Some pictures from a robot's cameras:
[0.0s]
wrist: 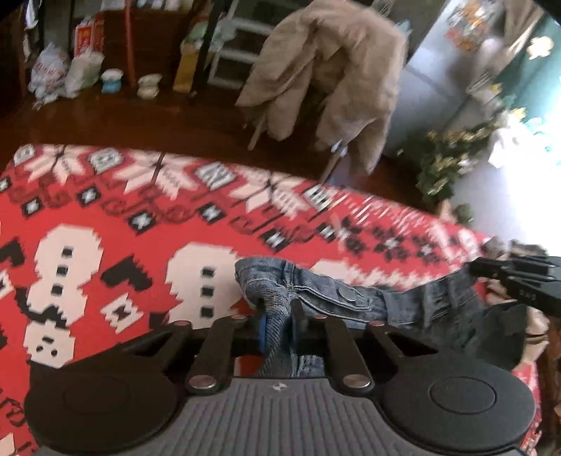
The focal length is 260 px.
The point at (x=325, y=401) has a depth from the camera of 2 inches.
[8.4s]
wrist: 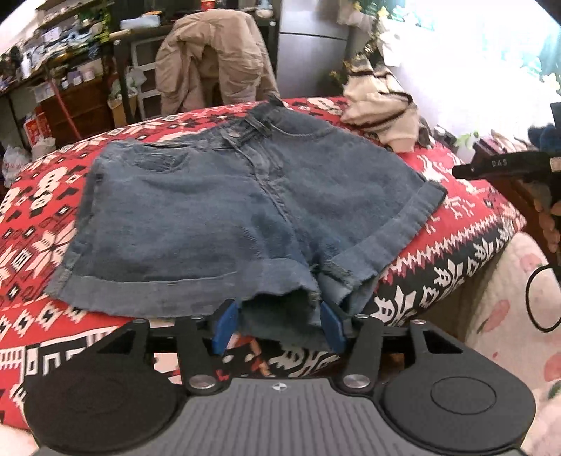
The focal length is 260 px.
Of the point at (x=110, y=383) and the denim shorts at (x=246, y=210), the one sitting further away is the denim shorts at (x=246, y=210).
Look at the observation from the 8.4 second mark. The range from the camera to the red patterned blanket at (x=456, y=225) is 12 inches.
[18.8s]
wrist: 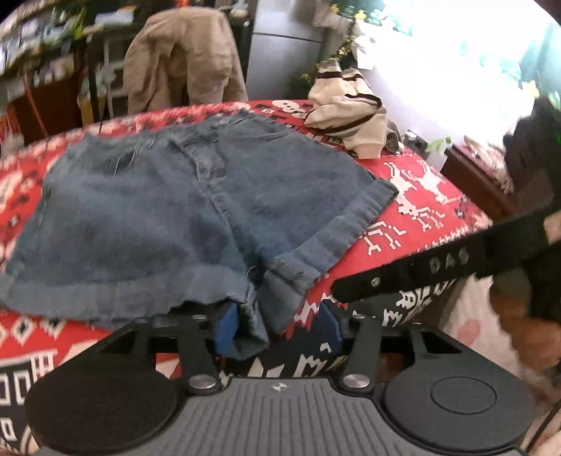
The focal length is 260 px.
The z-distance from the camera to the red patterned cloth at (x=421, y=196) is 15 inches.
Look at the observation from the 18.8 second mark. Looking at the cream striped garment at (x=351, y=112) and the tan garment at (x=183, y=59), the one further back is the tan garment.
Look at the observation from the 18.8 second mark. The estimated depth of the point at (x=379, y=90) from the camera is 48 inches.
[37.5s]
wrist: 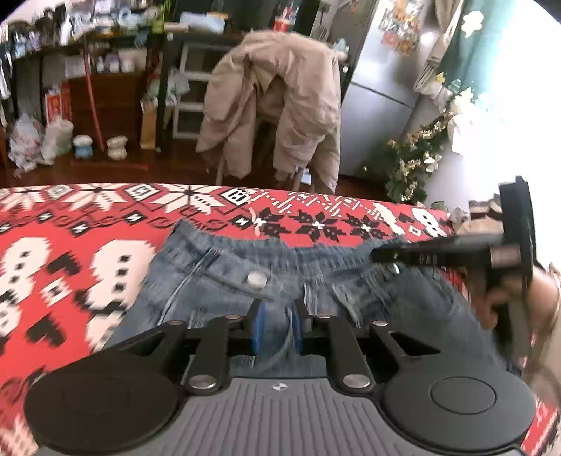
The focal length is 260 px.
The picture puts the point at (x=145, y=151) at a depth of 53 inches.
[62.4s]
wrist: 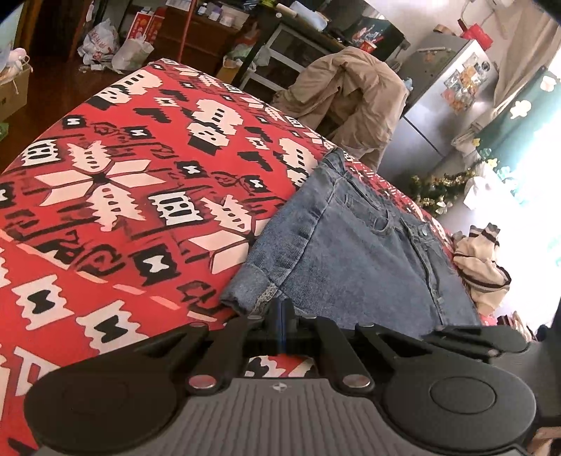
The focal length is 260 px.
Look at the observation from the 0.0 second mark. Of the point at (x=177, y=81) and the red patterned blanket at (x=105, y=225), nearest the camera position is the red patterned blanket at (x=105, y=225).
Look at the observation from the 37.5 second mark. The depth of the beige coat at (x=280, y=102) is 34 inches.
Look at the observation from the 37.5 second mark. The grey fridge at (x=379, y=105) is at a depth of 51 inches.
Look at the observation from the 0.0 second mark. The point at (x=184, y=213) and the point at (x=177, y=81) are 53 inches apart.
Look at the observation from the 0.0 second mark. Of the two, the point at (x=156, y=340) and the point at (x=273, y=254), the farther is the point at (x=273, y=254).
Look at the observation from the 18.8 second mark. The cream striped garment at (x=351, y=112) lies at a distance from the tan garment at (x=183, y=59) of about 35 inches.
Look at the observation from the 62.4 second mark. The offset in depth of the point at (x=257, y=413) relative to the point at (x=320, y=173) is -11 inches.
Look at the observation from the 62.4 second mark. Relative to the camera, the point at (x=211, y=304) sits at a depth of 6 inches.
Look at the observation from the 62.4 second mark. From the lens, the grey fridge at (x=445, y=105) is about 50 inches away.
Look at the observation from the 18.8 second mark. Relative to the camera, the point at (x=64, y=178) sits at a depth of 9 inches.
